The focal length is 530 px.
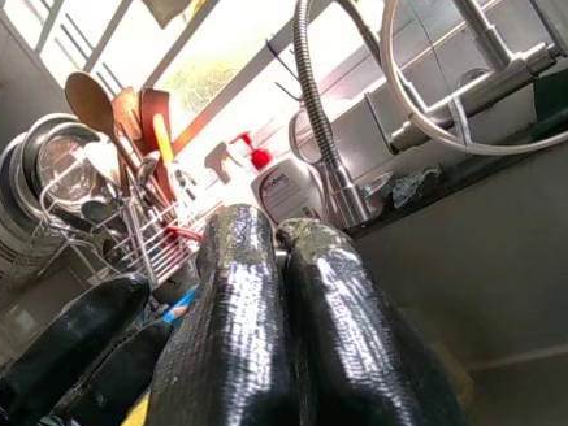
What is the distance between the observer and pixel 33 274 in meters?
0.981

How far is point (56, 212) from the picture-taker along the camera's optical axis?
0.735 meters

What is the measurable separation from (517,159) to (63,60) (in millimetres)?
785

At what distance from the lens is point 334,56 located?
2.419 feet

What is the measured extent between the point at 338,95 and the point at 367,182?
5.75 inches

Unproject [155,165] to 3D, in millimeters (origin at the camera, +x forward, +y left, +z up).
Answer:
(748, 191, 70)

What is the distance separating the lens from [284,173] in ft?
2.231

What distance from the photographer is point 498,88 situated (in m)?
0.496

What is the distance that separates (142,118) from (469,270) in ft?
1.751

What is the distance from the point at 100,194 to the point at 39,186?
9.9 cm

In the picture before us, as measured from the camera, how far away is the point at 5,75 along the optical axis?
3.218 ft

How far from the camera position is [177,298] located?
80.4cm

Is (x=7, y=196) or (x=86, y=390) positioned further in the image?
(x=7, y=196)

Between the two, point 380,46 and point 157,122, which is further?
point 157,122

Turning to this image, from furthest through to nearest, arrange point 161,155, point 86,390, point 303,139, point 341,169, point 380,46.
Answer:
point 161,155 > point 303,139 > point 380,46 > point 341,169 > point 86,390

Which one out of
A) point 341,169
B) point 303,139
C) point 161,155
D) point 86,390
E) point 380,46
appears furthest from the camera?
point 161,155

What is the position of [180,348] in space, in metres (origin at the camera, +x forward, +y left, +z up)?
(0.061, 0.013, -0.017)

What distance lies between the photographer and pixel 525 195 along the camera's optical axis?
0.517m

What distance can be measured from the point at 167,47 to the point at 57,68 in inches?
9.89

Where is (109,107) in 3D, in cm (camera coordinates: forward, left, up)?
(72.7, 25.1, 15.3)

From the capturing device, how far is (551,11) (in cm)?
48.3

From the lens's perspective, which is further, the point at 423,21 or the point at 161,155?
the point at 161,155

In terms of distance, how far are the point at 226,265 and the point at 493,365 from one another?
0.652 m
